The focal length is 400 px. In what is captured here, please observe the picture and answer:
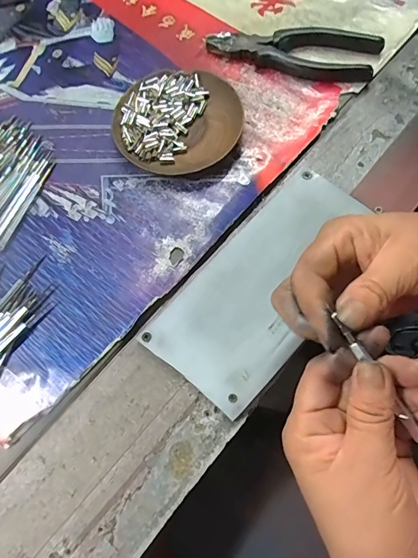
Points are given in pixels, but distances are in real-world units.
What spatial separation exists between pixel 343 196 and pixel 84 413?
0.264 meters

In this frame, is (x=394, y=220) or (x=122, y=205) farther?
(x=122, y=205)

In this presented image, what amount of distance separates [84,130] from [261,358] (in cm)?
26.6

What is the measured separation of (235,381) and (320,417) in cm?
7.9

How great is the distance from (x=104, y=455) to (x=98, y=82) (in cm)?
33.7

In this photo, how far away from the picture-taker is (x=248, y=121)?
375 millimetres

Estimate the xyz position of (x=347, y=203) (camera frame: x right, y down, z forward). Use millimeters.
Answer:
(114, -62, 332)

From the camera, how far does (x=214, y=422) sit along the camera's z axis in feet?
0.942

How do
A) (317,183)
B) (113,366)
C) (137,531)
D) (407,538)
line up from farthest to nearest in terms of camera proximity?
(317,183) → (113,366) → (137,531) → (407,538)

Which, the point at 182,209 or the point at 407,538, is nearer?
the point at 407,538

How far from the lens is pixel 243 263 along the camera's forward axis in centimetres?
31.4

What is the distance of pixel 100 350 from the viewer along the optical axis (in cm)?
30.6

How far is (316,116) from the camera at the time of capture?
370 mm

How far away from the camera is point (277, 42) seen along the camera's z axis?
1.268ft

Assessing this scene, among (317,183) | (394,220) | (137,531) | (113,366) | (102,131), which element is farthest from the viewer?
(102,131)

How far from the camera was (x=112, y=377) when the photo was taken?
301mm

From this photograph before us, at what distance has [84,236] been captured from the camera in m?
0.342

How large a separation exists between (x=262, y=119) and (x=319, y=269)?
20.3cm

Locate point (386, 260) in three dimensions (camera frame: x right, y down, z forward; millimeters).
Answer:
(96, -10, 220)

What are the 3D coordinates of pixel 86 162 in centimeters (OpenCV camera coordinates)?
(-11.2, -10.6, 36.8)

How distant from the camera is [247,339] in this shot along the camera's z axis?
0.295m

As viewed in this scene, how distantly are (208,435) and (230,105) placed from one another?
0.921ft

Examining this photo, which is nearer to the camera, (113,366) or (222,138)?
(113,366)
